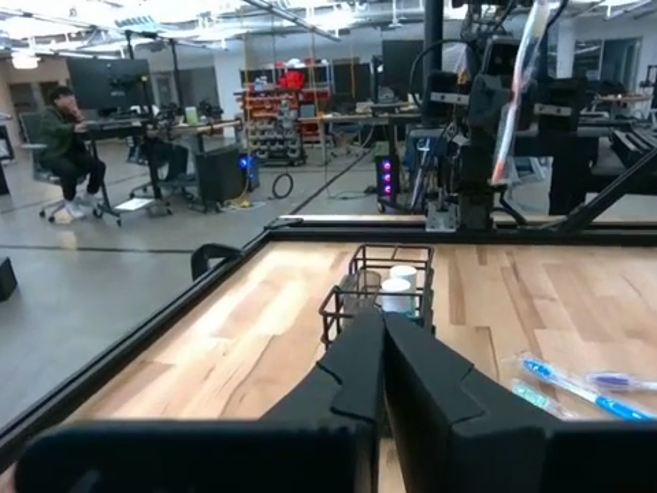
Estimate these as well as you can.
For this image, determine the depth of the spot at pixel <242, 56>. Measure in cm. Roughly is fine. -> 490 cm
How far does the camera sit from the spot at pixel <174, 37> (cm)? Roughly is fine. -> 479 cm
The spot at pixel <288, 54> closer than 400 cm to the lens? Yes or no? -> no
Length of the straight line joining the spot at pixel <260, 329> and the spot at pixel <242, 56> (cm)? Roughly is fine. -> 493 cm
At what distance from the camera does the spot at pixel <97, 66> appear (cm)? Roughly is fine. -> 372 cm
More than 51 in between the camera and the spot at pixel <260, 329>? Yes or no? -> no
